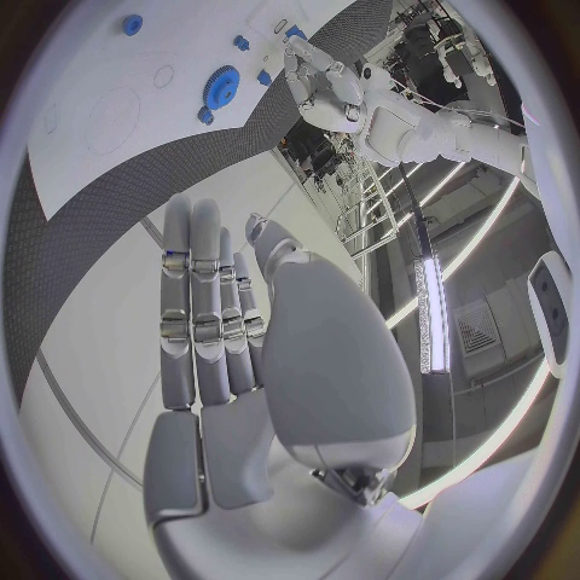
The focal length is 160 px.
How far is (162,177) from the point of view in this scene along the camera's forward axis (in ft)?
0.718

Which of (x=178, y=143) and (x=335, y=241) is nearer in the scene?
(x=178, y=143)

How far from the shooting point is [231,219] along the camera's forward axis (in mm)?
1099

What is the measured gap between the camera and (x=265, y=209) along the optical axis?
125.1 centimetres

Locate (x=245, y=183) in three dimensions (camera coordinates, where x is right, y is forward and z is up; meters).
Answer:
(-0.301, 1.137, 0.661)

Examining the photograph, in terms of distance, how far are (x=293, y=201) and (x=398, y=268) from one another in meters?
2.481

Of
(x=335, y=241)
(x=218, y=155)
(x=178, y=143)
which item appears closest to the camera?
(x=178, y=143)

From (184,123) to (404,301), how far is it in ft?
10.263

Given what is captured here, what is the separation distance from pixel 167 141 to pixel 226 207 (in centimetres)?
98.3

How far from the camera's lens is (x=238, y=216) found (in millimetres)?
1131

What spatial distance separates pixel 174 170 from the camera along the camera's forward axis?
0.782ft

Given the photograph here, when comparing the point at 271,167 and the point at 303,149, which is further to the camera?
the point at 303,149

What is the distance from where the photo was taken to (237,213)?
1122 mm

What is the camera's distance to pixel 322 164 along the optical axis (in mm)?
1828

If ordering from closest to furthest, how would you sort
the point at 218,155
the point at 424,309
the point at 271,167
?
the point at 218,155 → the point at 424,309 → the point at 271,167

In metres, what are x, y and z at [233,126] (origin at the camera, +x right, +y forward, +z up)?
(-0.114, 0.283, 0.292)

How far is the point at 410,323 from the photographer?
2125 mm

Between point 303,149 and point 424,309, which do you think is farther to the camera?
point 303,149

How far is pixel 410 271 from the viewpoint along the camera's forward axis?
2.493 meters

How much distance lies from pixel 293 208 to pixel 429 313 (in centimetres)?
121.8

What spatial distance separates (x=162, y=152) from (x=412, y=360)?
113.36 inches

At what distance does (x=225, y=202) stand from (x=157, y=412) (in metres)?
1.230

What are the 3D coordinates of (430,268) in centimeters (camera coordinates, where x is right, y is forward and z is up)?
(58.1, 49.4, 6.7)
